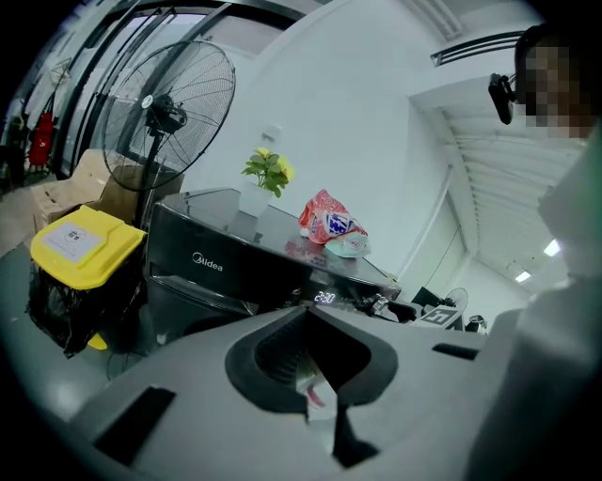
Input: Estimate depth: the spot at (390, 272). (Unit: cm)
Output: Seen from the camera, the spot at (390, 272) lies at a depth of 160.3 cm.
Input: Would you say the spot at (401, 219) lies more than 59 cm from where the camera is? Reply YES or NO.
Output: YES
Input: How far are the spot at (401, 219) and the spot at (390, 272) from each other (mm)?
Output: The direct distance between the spot at (401, 219) and the spot at (390, 272) works out to 703 mm.
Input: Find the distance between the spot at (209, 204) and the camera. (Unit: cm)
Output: The distance from the camera to the spot at (209, 204) is 24.1 cm.
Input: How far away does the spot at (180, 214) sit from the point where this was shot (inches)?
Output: From the lens, the spot at (180, 214) is about 6.0 in away.
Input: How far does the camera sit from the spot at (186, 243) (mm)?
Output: The distance from the camera to the spot at (186, 243) is 161 mm.
